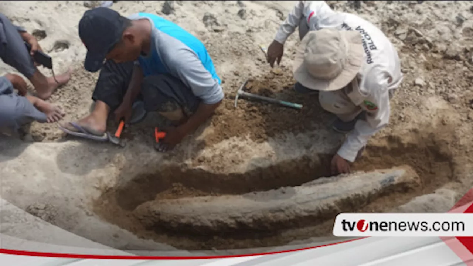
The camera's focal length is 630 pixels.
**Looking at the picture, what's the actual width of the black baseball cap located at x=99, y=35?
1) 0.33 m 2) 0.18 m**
2)

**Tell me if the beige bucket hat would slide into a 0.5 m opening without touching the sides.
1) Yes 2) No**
1)

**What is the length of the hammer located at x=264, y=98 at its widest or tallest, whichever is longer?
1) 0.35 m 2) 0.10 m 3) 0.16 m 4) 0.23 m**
1)

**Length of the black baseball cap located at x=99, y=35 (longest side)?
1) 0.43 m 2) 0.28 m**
2)

